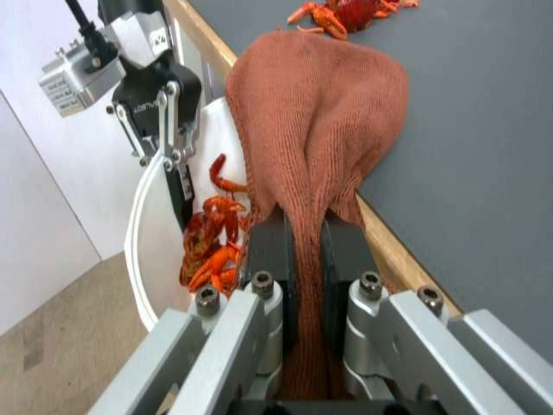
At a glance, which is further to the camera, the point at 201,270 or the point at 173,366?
the point at 201,270

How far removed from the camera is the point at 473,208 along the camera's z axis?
143mm

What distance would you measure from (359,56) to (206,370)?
15.8cm

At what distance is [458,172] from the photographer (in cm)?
15.8

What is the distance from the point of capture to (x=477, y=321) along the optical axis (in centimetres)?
7.1

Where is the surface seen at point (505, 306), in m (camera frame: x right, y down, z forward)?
(0.095, 0.030, 0.116)

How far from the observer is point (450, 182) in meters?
0.155

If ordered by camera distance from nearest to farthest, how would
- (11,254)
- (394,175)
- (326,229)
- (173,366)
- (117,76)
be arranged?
1. (173,366)
2. (326,229)
3. (394,175)
4. (117,76)
5. (11,254)

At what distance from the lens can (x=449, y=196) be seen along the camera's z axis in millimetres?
149

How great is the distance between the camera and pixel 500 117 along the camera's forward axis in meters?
0.184

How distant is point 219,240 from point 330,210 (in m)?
0.180

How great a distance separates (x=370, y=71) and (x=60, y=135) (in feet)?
2.994

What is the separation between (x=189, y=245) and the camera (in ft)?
0.883

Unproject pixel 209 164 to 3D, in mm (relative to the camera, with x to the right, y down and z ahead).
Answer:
(-72, -36, 301)

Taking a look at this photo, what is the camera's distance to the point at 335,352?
0.099 m

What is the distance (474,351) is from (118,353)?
97.3cm

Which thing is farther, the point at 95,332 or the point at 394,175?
the point at 95,332

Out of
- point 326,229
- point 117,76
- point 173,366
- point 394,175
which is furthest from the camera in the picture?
point 117,76

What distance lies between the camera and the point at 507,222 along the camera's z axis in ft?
0.453

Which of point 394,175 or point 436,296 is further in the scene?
point 394,175

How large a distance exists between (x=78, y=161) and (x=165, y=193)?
2.492 ft

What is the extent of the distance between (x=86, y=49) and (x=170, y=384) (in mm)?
206

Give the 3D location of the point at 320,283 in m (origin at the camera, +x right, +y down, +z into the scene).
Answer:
(0.016, 0.021, 0.107)
